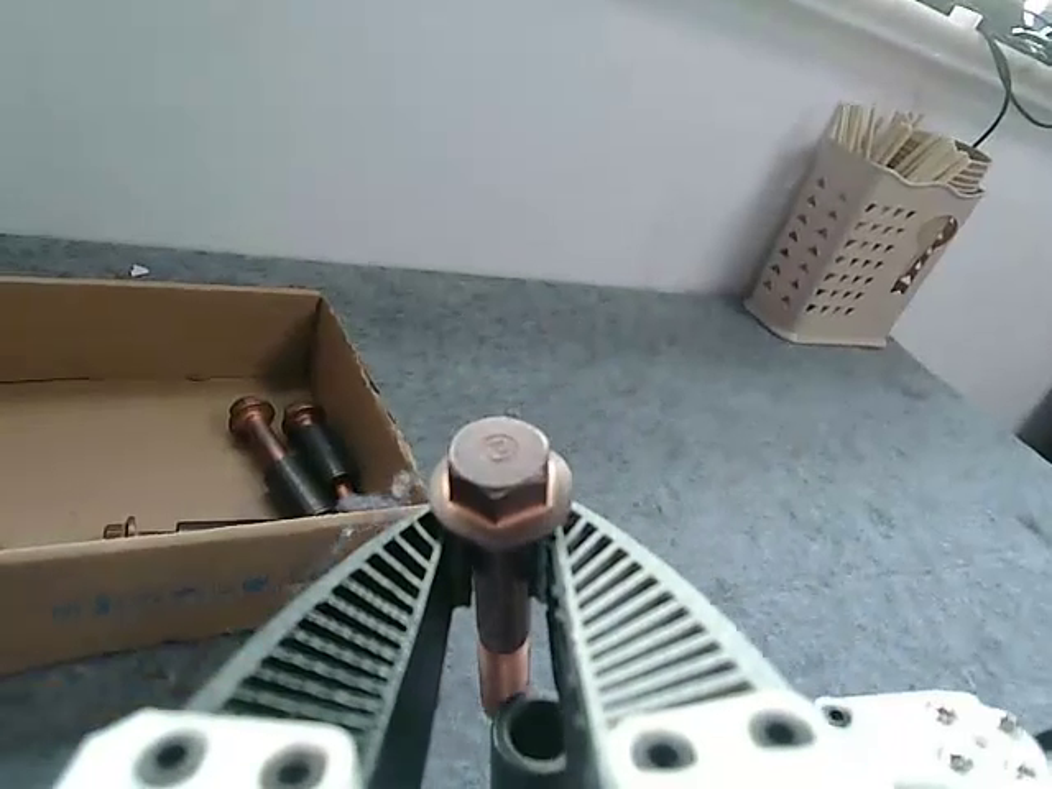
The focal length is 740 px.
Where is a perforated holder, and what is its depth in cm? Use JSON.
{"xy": [862, 230], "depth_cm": 59.0}
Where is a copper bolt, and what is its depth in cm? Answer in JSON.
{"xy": [502, 477], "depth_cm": 10.7}
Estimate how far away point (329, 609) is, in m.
0.10
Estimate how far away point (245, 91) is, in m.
0.41
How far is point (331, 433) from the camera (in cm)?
33.6
